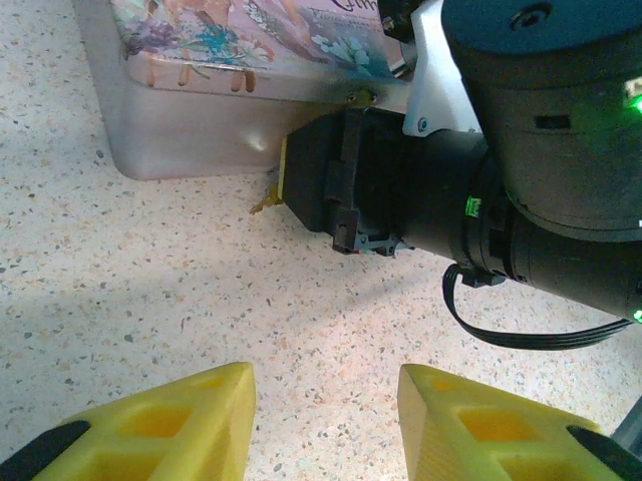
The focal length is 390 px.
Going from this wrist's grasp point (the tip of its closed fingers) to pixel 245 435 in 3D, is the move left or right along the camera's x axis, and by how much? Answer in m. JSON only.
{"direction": "left", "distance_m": 0.018}

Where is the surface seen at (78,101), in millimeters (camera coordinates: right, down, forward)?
(-140, -80, 224)

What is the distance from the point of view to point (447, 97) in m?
0.167

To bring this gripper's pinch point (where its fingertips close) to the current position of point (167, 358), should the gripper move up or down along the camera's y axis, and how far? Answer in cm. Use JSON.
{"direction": "down", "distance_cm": 2.2}

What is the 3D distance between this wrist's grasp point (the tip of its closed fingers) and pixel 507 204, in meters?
0.088

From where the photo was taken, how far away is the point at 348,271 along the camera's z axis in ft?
0.843

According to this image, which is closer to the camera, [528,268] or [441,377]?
[441,377]

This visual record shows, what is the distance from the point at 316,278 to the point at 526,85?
0.608 ft

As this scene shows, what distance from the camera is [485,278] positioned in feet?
0.518

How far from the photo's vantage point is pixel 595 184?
8.2 cm

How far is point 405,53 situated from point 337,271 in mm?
133

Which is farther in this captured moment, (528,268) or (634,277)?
(528,268)

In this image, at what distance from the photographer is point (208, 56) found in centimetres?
16.3

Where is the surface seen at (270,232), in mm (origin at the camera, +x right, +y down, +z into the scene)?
(-31, -4, 243)

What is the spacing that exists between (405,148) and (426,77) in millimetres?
30

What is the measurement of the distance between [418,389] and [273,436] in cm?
13.9

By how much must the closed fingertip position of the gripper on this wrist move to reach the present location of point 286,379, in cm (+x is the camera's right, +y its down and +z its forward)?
(-1.9, 3.9, 11.2)

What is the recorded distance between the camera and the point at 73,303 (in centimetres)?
17.7

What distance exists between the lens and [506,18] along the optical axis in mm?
73

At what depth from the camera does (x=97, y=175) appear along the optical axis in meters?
0.209

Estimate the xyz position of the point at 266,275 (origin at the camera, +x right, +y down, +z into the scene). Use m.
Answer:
(-0.032, 0.020, 0.228)

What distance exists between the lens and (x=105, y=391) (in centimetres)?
16.7

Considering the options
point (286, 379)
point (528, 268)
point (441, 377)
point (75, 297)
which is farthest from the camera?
point (286, 379)

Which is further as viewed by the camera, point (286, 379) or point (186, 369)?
point (286, 379)

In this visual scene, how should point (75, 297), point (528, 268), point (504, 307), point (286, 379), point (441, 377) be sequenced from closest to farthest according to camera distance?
point (441, 377), point (528, 268), point (75, 297), point (286, 379), point (504, 307)

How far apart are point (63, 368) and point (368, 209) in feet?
0.481

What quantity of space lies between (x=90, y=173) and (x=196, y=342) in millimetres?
107
